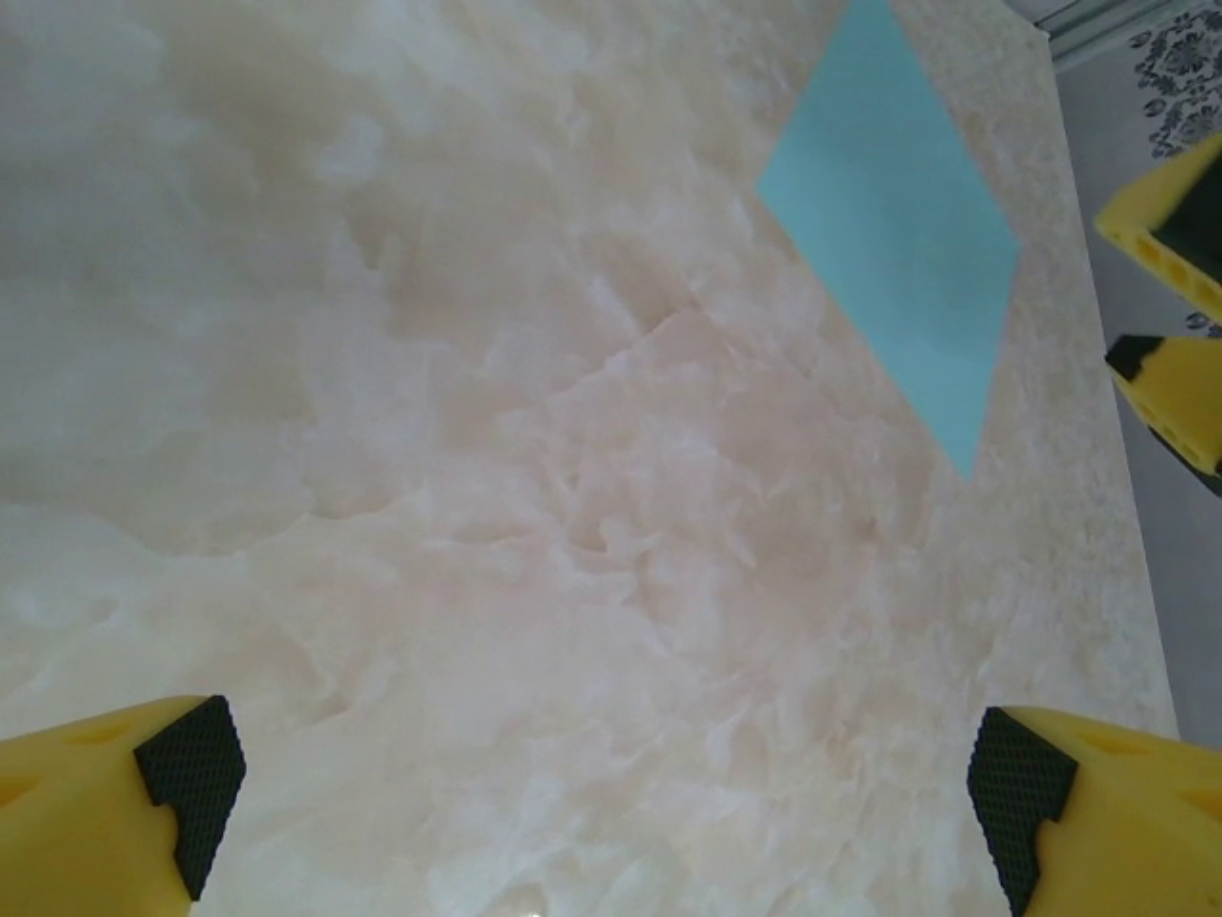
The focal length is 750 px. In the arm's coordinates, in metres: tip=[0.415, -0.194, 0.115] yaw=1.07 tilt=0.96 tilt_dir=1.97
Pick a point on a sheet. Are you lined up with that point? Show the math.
Sheet: pixel (898, 249)
Going straight down, the gripper lands at: (309, 695)
Gap right in the picture ≈ 0.270 m
Gap up in the picture ≈ 0.206 m
Picture right, in the arm's axes = (cos(yaw), sin(yaw)) = (cos(1.07), sin(1.07)) = (0.480, 0.877)
Picture up, in the arm's axes = (-sin(yaw), cos(yaw)) = (-0.877, 0.480)
Move = gap right × picture right + gap up × picture up = 0.270 × (0.480, 0.877) + 0.206 × (-0.877, 0.480) = (-0.051, 0.336) m
Goal = tip + move = (0.415, -0.194) + (-0.051, 0.336) = (0.364, 0.142) m
Distance to move = √((-0.051)² + 0.336²) = 0.340 m
Lined up (within 0.02 m)? 0.340 ≥ 0.02, so no
